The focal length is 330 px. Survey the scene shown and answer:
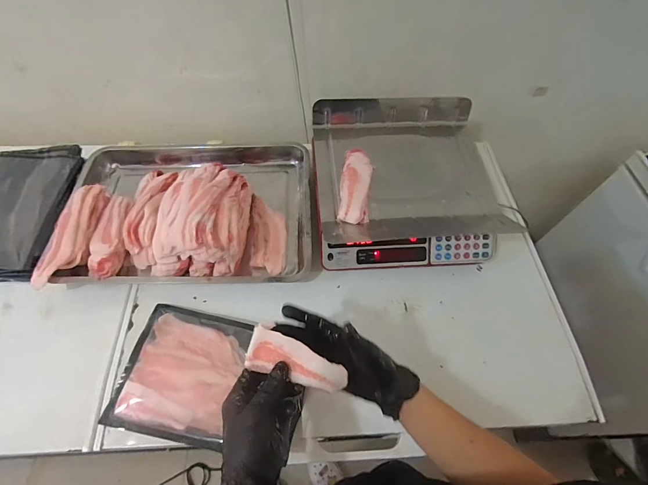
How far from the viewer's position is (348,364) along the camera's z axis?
1.445 feet

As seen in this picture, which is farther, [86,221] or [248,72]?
[248,72]

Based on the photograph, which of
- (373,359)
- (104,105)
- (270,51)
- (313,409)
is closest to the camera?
(373,359)

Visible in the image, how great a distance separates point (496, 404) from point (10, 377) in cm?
80.6

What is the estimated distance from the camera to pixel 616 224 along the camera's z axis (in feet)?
2.96

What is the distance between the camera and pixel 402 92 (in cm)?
79.3

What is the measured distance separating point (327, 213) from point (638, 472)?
0.53 m

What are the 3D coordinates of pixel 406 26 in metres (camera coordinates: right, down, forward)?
(0.170, -0.447, 0.684)

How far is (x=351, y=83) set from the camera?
31.19 inches

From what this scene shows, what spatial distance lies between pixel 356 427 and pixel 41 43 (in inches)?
38.12

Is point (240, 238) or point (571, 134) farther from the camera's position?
point (571, 134)

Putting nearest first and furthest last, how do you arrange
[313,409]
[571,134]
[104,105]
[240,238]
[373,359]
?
1. [373,359]
2. [313,409]
3. [240,238]
4. [104,105]
5. [571,134]

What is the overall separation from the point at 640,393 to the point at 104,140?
66.04 inches

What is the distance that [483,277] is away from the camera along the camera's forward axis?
0.67 m

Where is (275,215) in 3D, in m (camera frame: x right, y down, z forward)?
(-0.105, -0.058, 0.713)

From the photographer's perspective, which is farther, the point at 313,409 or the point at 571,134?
the point at 571,134

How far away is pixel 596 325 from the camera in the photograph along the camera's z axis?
110.3cm

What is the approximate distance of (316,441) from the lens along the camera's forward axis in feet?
1.73

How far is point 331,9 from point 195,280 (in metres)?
0.60

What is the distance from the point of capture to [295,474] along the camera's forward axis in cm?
50.3

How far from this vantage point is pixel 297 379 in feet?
1.30

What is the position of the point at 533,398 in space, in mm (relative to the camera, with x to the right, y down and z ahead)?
(346, 257, 545)

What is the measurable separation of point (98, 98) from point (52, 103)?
0.366ft
